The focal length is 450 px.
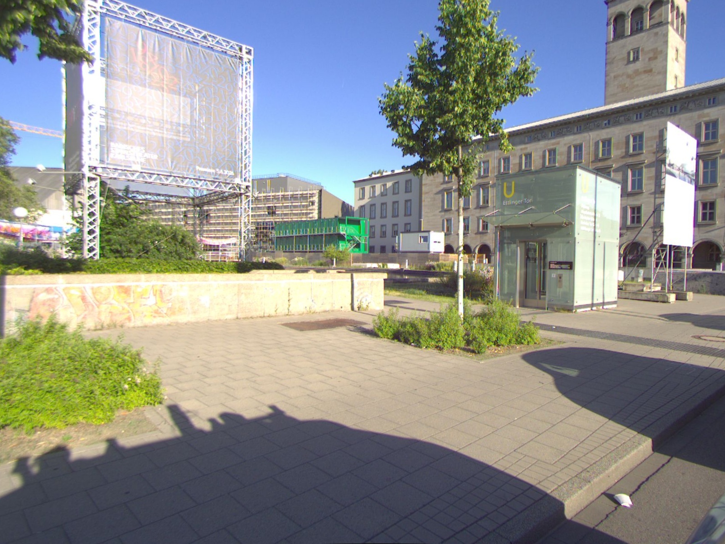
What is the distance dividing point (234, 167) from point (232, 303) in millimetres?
8228

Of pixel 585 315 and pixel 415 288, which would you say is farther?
pixel 415 288

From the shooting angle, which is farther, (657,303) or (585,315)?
(657,303)

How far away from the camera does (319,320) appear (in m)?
9.51

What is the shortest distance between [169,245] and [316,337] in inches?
384

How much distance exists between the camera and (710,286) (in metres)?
23.9

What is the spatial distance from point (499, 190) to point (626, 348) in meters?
8.56

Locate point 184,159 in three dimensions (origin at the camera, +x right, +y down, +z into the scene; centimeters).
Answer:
(-594, -362, 1525)

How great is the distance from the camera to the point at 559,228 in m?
13.5

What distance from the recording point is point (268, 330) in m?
8.24

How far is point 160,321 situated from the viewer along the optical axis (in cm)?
862

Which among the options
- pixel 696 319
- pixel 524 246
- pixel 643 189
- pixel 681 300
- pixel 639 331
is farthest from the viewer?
pixel 643 189

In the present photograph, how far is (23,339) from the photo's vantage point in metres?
4.76

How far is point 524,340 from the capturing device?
786cm

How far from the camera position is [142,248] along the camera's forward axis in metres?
14.9

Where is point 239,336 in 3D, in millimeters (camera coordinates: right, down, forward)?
(-2030, 1025, 7590)

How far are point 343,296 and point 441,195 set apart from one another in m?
66.2

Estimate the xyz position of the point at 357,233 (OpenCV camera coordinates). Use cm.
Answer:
(-71, -629, 7613)

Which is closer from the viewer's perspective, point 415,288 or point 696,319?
point 696,319

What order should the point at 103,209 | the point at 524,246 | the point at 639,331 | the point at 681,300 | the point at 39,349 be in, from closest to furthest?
the point at 39,349 → the point at 639,331 → the point at 524,246 → the point at 103,209 → the point at 681,300

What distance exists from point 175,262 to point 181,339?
7.55m

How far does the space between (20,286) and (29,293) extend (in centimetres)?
16

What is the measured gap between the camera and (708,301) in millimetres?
17476
